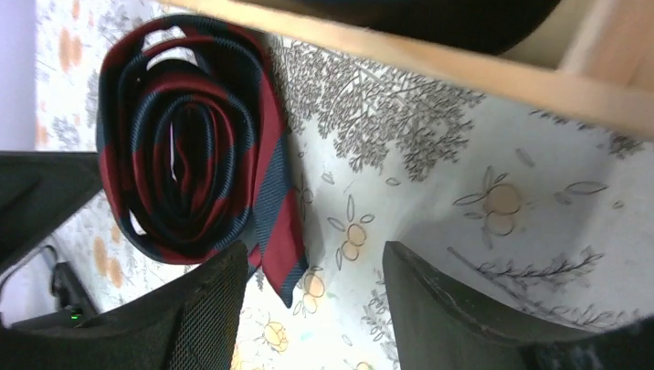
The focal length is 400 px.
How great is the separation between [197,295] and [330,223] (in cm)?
9.1

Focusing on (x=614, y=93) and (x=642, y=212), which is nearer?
(x=614, y=93)

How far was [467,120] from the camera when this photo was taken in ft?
0.43

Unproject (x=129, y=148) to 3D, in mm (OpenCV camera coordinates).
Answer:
(-95, -18, 188)

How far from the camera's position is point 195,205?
211 mm

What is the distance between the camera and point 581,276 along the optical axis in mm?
111

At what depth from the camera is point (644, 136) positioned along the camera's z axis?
0.206 feet

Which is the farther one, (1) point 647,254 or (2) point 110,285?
(2) point 110,285

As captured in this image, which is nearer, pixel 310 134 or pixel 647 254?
pixel 647 254

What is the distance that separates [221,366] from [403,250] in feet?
0.21

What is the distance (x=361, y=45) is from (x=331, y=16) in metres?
0.01

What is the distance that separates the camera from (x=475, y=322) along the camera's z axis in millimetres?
73

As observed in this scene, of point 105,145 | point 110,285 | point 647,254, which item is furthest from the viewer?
point 110,285

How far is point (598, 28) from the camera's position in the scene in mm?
65

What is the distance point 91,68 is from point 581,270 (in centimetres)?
40.3

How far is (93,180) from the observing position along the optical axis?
20.0 centimetres

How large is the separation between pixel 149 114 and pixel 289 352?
0.14 m

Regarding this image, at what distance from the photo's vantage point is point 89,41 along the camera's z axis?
1.182ft

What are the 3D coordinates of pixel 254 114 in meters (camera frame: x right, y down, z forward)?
(-0.035, -0.034, 0.191)

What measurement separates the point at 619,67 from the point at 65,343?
10.4 centimetres

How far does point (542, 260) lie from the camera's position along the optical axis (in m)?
0.12

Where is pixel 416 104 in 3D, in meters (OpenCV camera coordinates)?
(0.032, -0.029, 0.142)

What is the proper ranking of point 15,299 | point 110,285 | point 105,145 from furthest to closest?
point 15,299 → point 110,285 → point 105,145
